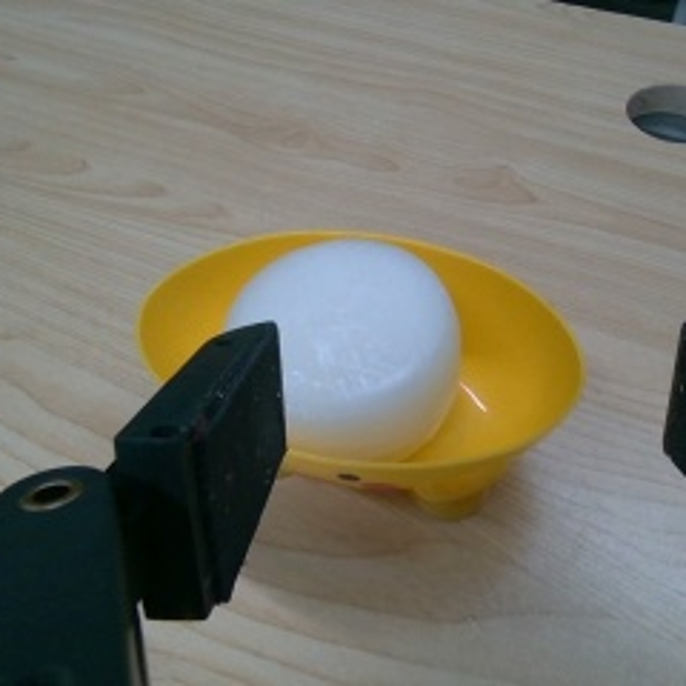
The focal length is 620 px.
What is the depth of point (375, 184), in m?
0.292
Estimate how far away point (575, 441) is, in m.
0.211
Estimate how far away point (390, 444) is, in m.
0.159
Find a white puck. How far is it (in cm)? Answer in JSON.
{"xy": [350, 344], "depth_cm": 15.7}
